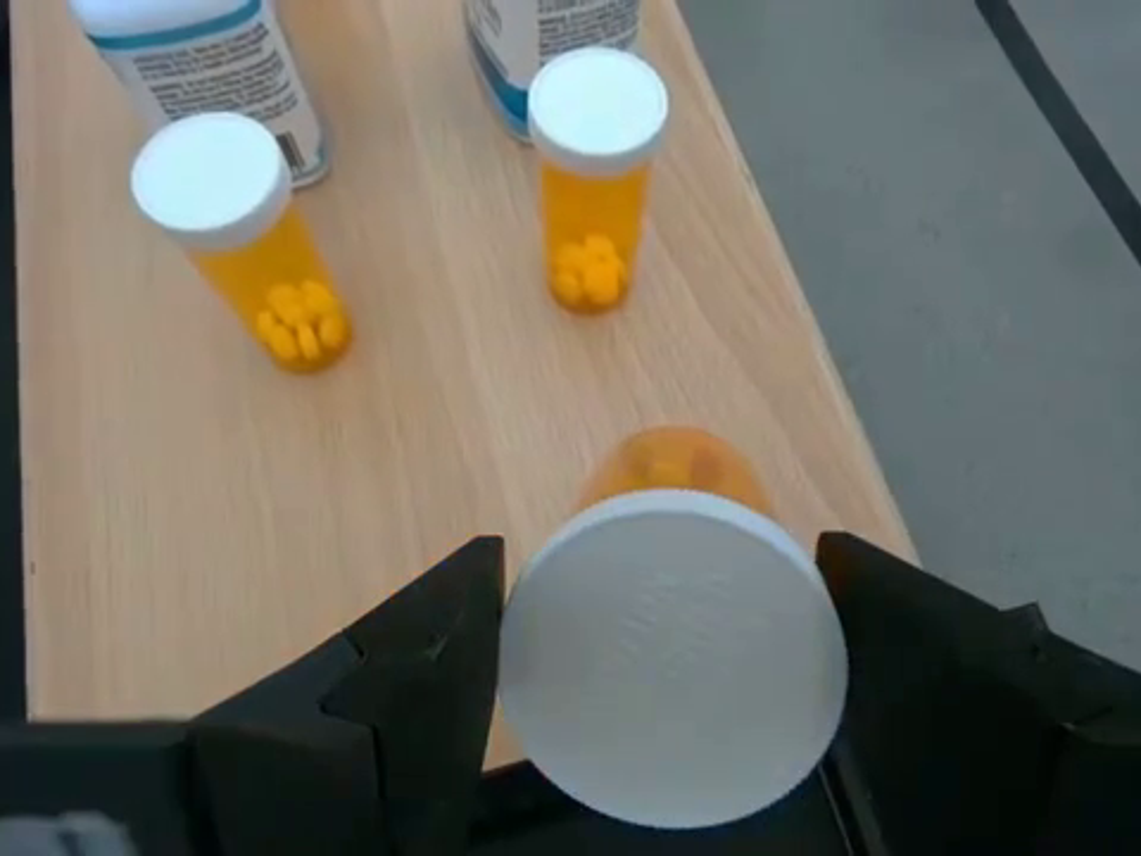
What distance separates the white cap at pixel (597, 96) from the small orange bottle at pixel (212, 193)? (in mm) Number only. 72
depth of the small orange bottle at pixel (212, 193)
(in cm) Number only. 13.4
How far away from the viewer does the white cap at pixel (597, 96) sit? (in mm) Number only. 146
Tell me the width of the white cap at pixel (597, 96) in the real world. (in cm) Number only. 2.6
